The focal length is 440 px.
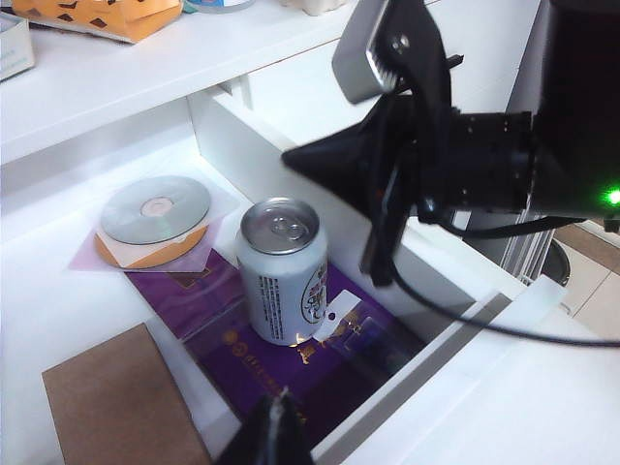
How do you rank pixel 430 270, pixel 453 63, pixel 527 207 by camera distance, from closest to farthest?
pixel 527 207 < pixel 430 270 < pixel 453 63

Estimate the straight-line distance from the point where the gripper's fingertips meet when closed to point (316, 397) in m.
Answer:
0.25

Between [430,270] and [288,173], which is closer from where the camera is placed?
[430,270]

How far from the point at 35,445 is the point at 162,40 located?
0.39 meters

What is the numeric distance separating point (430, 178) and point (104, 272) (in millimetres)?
350

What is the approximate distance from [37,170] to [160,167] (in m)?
0.13

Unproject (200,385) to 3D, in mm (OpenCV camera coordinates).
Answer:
(-93, 120, 349)

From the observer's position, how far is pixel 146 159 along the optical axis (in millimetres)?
529

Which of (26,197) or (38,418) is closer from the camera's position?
(38,418)

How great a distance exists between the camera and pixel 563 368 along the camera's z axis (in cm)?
37.4

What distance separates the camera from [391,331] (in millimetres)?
366

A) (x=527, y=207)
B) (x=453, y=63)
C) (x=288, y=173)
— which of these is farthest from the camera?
(x=453, y=63)

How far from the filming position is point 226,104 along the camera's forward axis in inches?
17.85

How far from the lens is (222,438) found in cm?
31.9

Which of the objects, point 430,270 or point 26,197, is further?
point 26,197

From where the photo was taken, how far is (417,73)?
196mm

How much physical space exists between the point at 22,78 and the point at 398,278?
0.40 metres

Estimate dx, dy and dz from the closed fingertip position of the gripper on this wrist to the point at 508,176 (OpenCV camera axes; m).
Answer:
(0.104, -0.066, 0.126)

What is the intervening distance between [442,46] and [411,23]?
0.03 metres

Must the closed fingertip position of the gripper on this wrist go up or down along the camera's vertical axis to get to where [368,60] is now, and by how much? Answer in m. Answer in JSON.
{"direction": "up", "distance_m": 0.110}

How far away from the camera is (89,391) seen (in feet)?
1.06

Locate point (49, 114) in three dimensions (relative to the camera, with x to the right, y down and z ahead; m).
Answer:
(-0.220, -0.098, 0.363)

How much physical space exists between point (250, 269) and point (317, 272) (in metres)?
0.05

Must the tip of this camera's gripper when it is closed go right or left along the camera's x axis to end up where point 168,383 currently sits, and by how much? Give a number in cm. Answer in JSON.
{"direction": "left", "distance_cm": 10.3}

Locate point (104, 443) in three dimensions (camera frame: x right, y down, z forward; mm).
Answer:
(-145, 142, 299)

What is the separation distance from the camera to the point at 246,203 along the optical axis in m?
0.51

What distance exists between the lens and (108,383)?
32.9 centimetres
